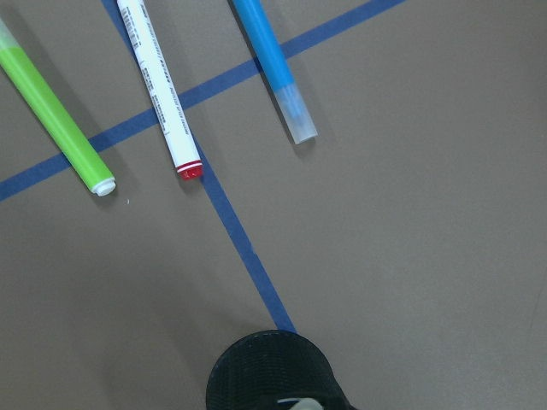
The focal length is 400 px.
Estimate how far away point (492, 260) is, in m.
0.27
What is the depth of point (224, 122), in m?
0.25
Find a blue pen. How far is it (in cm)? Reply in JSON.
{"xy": [253, 17], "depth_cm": 24.1}
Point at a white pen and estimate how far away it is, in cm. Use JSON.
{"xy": [149, 55], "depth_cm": 23.3}
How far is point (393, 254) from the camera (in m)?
0.26
